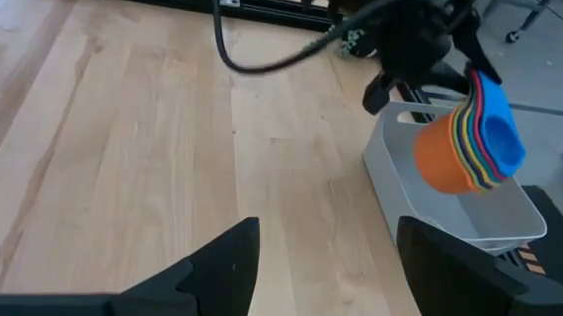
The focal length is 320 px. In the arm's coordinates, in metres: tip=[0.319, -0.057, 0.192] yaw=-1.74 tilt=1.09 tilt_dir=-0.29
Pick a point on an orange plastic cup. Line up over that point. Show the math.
Orange plastic cup: at (437, 159)
Where the gripper would land: below the image
Gap right in the image ≈ 0.150 m
Gap up in the image ≈ 0.155 m
Image right, in the arm's axes = (cos(yaw), sin(yaw)) = (cos(-1.74), sin(-1.74)) = (-0.168, -0.986)
Image up, in the arm's axes = (-sin(yaw), cos(yaw)) = (0.986, -0.168)
Move = gap right × image right + gap up × image up = 0.150 × (-0.168, -0.986) + 0.155 × (0.986, -0.168) = (0.128, -0.174) m
New position = tip + move = (0.319, -0.057) + (0.128, -0.174) = (0.447, -0.231) m
Length of the move = √(0.128² + (-0.174)²) = 0.216 m
Lined up already (within 0.02 m)? 0.216 ≥ 0.02, so no
